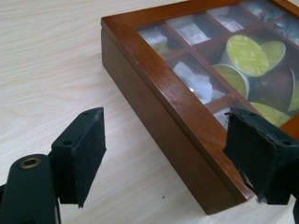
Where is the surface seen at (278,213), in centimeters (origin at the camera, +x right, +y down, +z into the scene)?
(11.2, 8.8, 17.5)

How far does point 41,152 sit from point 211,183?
14.0 cm

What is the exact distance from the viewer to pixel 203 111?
0.493ft

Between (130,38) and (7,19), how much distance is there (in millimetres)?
194

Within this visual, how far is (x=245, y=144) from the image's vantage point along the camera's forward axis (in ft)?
0.27

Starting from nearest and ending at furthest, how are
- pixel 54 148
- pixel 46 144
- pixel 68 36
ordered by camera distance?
1. pixel 54 148
2. pixel 46 144
3. pixel 68 36

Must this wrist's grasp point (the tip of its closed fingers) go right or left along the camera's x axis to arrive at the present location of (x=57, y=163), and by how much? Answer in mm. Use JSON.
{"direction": "left", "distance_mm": 40}

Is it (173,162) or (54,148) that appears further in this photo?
(173,162)

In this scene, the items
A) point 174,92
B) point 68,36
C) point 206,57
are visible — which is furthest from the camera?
point 68,36

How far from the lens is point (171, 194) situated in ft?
0.56

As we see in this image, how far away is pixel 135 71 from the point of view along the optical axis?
0.18 m

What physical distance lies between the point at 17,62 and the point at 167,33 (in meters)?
0.17

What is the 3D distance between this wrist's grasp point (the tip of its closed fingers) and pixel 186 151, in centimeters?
5.0

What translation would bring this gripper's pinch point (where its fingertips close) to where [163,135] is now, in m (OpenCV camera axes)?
(0.003, 0.012, 0.061)

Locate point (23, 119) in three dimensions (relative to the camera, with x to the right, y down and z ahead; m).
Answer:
(-0.117, 0.007, 0.187)

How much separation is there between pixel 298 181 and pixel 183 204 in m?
0.12

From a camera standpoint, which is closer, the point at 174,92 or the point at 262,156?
the point at 262,156

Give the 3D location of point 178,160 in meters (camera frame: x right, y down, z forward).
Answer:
(0.024, 0.040, 0.169)

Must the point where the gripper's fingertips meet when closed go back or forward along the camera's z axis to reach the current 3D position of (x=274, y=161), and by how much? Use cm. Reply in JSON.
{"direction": "back", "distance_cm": 4.5}

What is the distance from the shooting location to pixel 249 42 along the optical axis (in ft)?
0.76

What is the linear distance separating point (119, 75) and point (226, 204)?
0.15 m

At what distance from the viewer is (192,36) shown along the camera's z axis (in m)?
0.22

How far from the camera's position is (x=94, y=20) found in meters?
0.29

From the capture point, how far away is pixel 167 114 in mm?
157

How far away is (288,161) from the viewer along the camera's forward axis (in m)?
0.07

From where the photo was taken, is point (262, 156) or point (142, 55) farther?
point (142, 55)

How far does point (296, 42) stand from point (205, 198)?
0.717 feet
